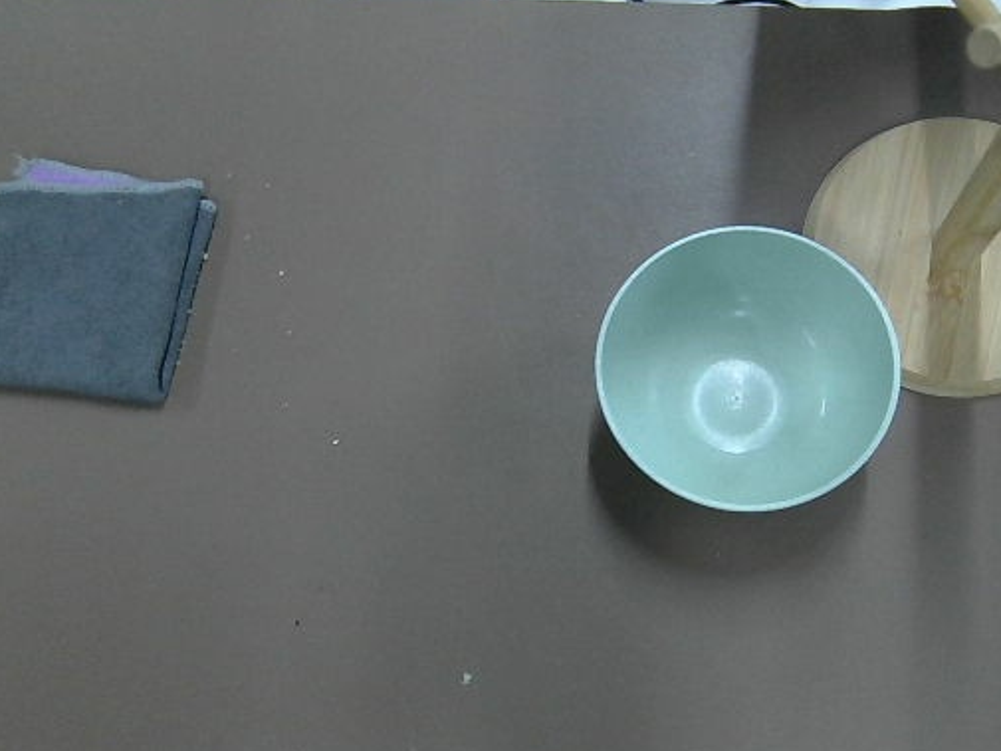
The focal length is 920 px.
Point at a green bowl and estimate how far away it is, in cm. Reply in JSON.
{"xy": [748, 355], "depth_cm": 45.7}
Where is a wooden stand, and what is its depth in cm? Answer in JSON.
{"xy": [964, 220], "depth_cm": 41.9}
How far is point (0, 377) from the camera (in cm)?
48.7
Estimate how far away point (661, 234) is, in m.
0.490
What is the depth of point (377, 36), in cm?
53.3
